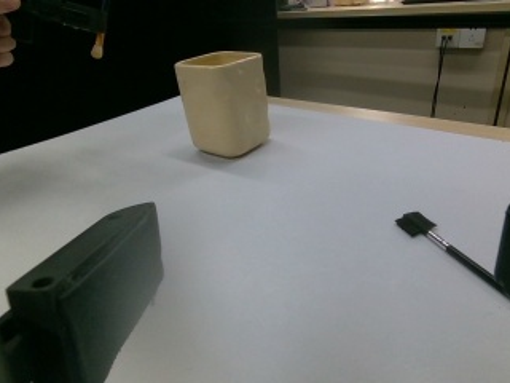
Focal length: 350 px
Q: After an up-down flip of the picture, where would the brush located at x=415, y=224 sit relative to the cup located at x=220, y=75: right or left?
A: right
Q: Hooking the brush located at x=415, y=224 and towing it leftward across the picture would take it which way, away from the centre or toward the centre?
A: toward the centre
